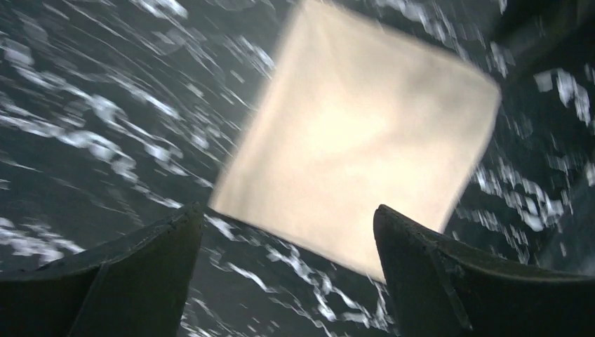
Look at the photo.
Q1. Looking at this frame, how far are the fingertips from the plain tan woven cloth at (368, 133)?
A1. ~22.2 cm

